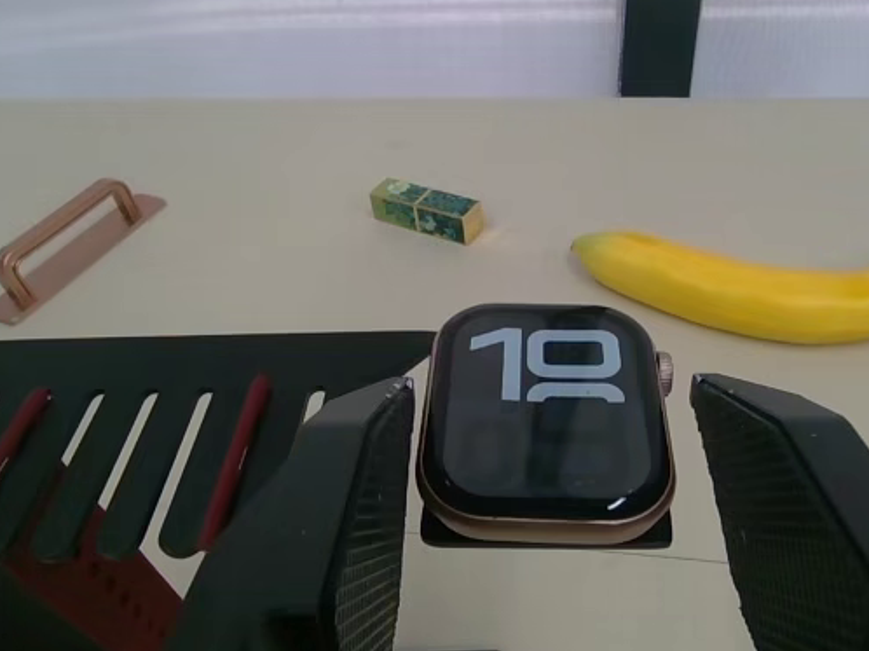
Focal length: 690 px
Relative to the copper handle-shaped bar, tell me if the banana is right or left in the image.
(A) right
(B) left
(A)
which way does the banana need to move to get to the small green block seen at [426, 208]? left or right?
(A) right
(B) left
(B)
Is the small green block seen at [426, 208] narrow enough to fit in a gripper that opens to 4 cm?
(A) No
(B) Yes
(B)
